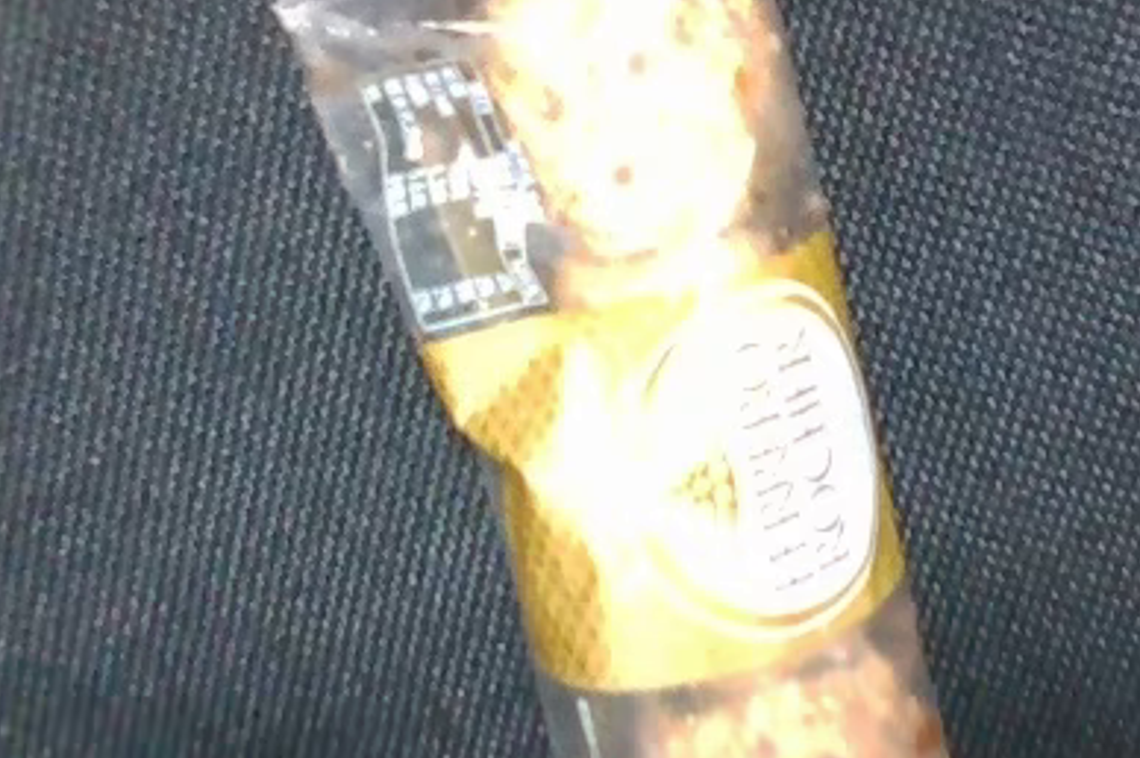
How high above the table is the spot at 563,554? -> 2.9 cm.
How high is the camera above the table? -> 21.1 cm.
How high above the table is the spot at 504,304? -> 2.5 cm.
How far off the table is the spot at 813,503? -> 2.9 cm.
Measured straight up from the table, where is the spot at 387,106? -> 1.8 cm.
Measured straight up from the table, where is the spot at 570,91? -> 2.6 cm.
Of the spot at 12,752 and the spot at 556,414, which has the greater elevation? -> The spot at 556,414.
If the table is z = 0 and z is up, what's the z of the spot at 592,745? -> 2.7 cm.
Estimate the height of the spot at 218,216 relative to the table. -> 0.0 cm.
